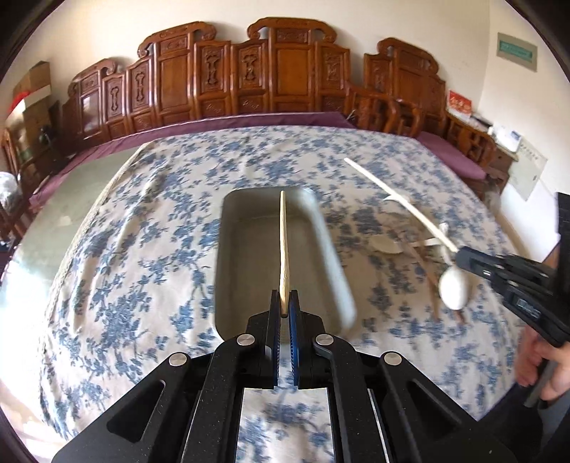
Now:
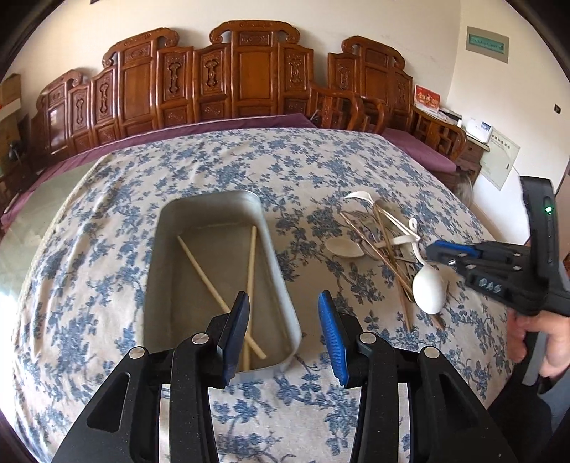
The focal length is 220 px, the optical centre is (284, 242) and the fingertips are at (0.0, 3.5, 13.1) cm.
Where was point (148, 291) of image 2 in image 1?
[215, 272]
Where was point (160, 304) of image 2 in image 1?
[222, 284]
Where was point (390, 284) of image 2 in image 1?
[421, 280]
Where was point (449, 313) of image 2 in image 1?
[469, 312]
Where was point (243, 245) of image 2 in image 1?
[297, 236]
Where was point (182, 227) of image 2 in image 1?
[238, 216]
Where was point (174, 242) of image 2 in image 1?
[231, 229]
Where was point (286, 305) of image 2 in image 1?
[340, 289]
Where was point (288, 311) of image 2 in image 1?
[341, 295]
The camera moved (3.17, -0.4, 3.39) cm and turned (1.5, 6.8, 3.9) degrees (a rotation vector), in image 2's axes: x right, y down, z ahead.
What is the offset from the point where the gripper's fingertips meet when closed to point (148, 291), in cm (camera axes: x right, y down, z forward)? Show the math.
Match in image 1: (215, 272)
Lens distortion: too large to triangulate
Depth by eye ≈ 16.2 cm
Right of the camera ≈ -12.0 cm
Down from the camera ≈ 4.3 cm
Offset = (right, down, depth) − fingertips = (-12.0, 4.3, 16.2) − (0.0, 3.5, 13.1) = (-12.0, 0.8, 3.1) cm
Would the fingertips close on that exact spot? no
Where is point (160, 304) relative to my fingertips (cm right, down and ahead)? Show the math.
Match in image 1: (222, 284)
Lens distortion: too large to triangulate
Depth by eye ≈ 18.1 cm
Right of the camera ≈ -12.0 cm
Down from the camera ≈ 6.0 cm
Offset = (right, down, depth) − fingertips = (-12.0, 6.0, 18.1) − (0.0, 3.5, 13.1) = (-12.0, 2.5, 5.0) cm
Would the fingertips close on that exact spot? no
